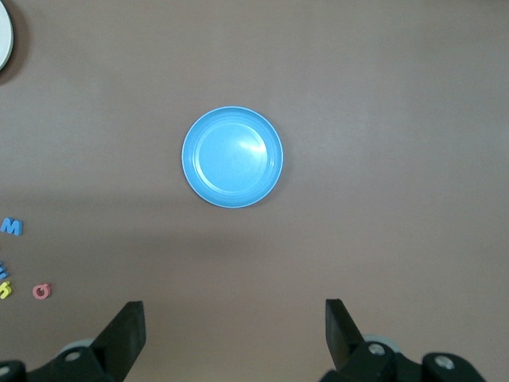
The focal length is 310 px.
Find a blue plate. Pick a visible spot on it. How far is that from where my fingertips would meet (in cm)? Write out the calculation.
Where the fingertips would meet: pixel (236, 304), depth ~ 16.4 cm
Blue plate: pixel (232, 150), depth ~ 61.8 cm
Forward = object depth - fingertip depth = 61.8 - 16.4 = 45.4 cm
Right of the fingertips ~ -3.7 cm
Down from the fingertips ~ -14.3 cm
Distance = sqrt(forward**2 + right**2 + down**2) = sqrt(45.4**2 + (-3.7)**2 + (-14.3)**2) = 47.7 cm
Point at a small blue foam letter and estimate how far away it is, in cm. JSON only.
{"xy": [13, 226], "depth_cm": 63.9}
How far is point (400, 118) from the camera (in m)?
0.612
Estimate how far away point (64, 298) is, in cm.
65.9
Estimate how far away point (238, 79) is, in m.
0.609
